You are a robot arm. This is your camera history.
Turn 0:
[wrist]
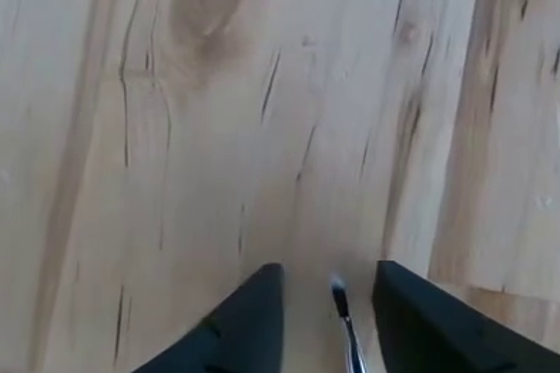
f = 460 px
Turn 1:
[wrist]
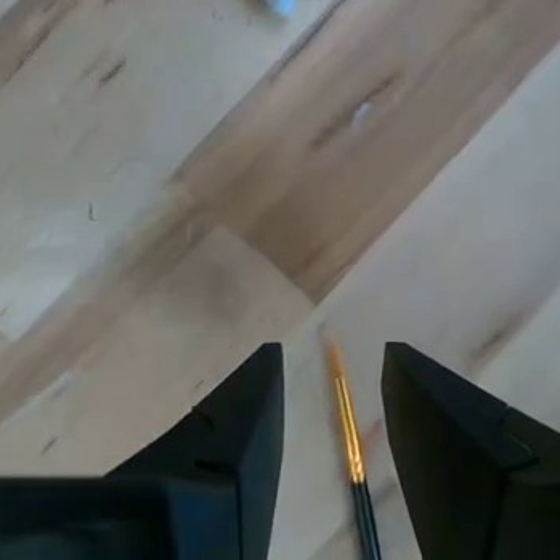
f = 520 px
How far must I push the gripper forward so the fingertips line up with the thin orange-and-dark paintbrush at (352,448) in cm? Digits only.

0.9

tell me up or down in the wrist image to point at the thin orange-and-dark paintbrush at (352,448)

down

